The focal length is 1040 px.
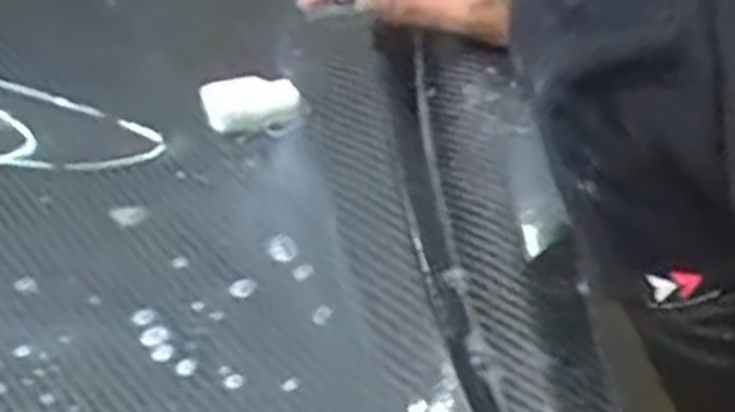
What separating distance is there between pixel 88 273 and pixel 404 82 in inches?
9.77

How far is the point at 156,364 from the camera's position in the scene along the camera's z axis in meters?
0.434

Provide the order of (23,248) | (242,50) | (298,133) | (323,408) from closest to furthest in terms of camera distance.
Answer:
(323,408)
(23,248)
(298,133)
(242,50)

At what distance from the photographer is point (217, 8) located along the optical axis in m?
0.916

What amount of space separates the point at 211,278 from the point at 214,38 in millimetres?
519

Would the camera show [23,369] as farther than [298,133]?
No

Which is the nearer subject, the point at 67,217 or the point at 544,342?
the point at 544,342

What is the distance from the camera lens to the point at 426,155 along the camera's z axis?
1.888ft

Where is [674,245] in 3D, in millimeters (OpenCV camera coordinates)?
(125, 16, 430)

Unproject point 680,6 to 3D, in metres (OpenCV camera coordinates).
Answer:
(0.107, -0.068, 0.363)

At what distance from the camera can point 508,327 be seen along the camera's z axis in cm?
46.0

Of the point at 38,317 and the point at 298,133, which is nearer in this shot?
the point at 38,317

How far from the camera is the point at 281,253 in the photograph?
1.603 feet

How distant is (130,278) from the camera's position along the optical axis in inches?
18.46

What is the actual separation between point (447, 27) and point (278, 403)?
292 mm

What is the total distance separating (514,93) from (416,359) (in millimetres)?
198

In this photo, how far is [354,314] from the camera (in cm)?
46.0

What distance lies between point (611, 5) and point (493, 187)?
17.8 centimetres

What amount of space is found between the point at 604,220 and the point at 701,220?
3.8cm

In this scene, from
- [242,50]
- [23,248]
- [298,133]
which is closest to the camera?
[23,248]

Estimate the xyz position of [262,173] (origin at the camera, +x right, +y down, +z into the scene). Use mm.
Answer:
(-54, -17, 539)

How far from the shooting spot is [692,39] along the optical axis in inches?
14.31

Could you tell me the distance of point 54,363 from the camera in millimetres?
431
